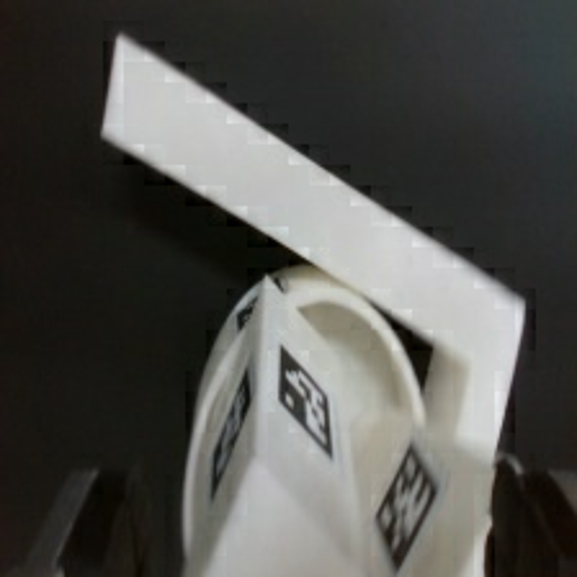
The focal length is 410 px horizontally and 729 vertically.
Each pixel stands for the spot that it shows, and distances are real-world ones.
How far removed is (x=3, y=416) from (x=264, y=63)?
137 millimetres

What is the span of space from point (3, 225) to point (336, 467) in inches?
5.61

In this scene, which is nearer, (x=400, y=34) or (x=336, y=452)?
(x=336, y=452)

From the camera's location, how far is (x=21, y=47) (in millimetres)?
158

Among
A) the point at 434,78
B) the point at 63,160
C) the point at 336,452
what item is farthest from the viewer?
the point at 434,78

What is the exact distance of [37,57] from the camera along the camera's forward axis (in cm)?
15.9

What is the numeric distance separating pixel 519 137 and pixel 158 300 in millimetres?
172

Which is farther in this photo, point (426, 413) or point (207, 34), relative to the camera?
point (426, 413)

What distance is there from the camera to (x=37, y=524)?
0.577 ft

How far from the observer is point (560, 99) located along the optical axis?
197mm

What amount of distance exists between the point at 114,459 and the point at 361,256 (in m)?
0.118

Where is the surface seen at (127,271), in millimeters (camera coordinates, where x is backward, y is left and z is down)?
(-172, 70, -3)

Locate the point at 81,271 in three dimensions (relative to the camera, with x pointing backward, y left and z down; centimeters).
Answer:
(-16.9, 8.7, -0.3)

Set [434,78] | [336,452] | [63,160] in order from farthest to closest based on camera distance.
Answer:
[434,78]
[63,160]
[336,452]

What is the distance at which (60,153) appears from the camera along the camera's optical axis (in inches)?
6.43

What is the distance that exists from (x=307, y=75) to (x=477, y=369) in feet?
0.329

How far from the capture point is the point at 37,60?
159 mm

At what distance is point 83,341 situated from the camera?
0.563ft

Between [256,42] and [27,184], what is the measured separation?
9.7cm

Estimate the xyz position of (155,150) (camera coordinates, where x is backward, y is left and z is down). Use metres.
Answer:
(-0.140, 0.047, -0.026)

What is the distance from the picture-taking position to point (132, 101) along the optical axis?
0.449 feet

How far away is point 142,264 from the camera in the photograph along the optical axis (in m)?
0.172
